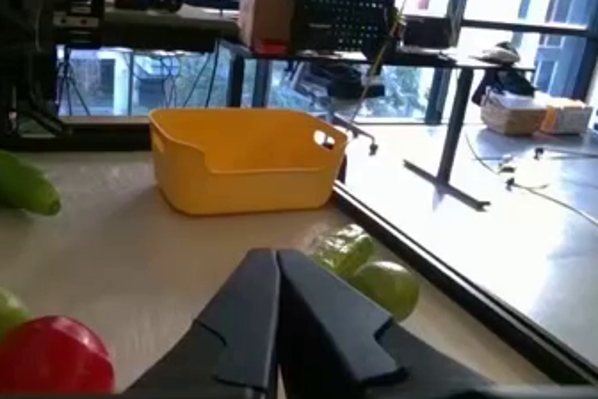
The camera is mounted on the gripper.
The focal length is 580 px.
Question: How far away along the pointing direction is the red tomato at column 47, row 358 from the gripper fingertips?
1: 27.0 cm
2: 6.9 cm
3: 13.6 cm
4: 53.5 cm
Answer: 3

Question: How far up or down in the gripper frame must the TCP shift to be aligned with the red tomato at column 47, row 358?
1: up 12.8 cm
2: down 12.8 cm
Answer: 2

Question: lateral delta fingertips to the red tomato at column 47, row 358
1: left 10.0 cm
2: right 10.0 cm
Answer: 1

